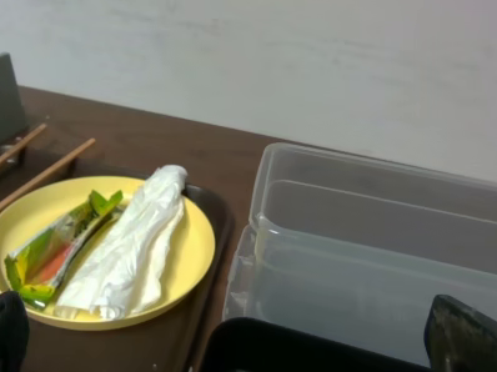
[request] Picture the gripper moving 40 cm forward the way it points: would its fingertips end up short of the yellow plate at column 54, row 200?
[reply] Nope
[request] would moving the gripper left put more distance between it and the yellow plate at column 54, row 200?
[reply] Nope
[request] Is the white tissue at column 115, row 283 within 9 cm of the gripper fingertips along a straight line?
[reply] Nope
